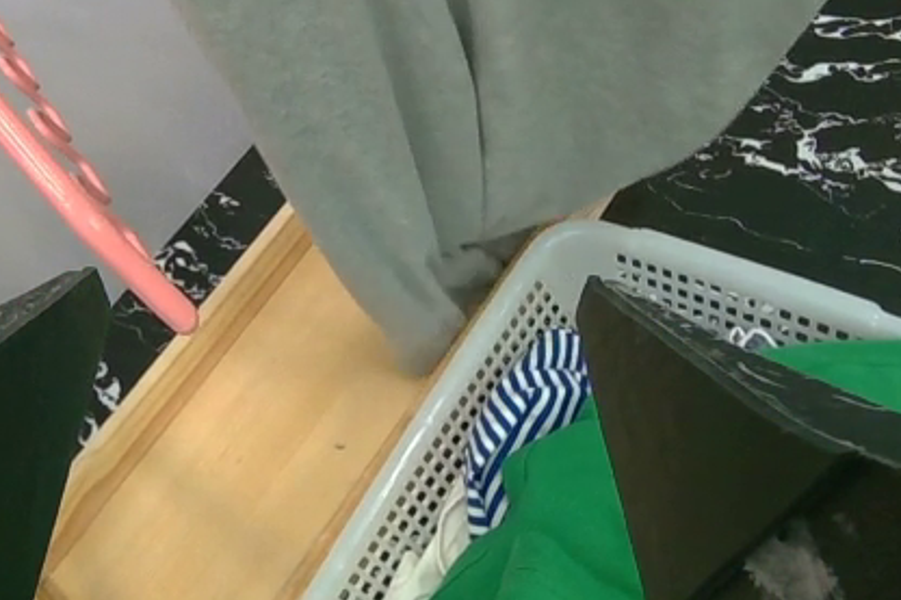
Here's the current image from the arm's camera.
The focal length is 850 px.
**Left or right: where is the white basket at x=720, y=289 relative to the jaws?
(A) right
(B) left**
(A) right

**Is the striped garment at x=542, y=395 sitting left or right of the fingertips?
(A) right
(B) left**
(A) right

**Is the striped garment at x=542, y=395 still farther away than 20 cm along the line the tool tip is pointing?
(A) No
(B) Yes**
(A) No

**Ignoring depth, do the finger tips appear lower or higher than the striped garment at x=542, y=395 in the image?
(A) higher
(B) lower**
(A) higher

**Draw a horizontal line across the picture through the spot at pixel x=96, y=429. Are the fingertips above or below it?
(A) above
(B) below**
(A) above

